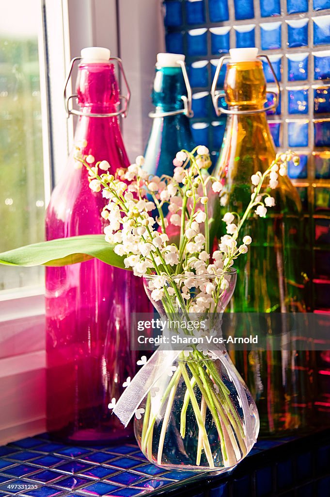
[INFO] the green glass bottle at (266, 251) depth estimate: 0.80m
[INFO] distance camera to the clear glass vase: 0.72m
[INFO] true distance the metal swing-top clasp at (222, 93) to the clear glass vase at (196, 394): 0.26m
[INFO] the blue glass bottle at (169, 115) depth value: 0.83m
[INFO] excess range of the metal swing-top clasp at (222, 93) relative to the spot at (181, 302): 0.12m
